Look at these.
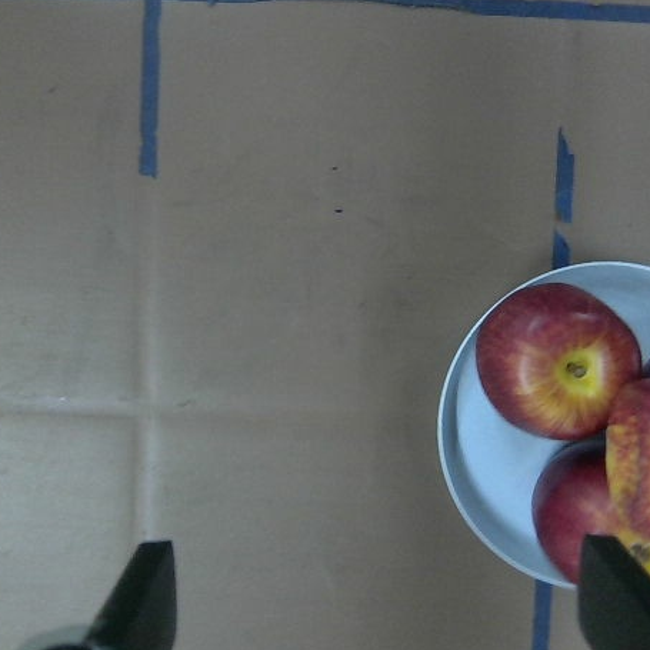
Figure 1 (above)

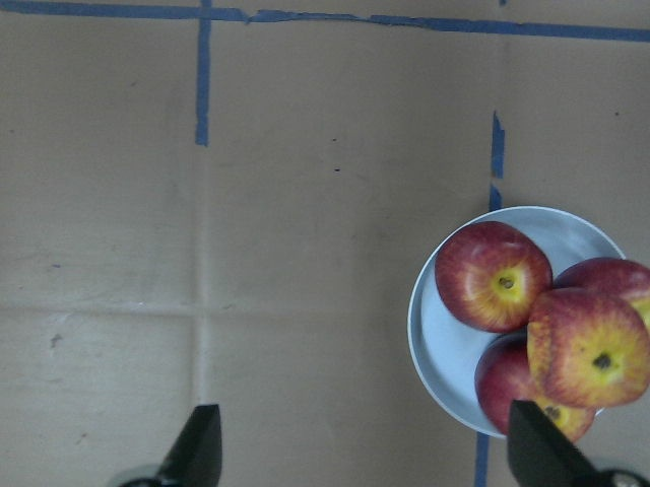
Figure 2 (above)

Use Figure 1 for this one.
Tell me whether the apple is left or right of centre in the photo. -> right
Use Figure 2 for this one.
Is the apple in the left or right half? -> right
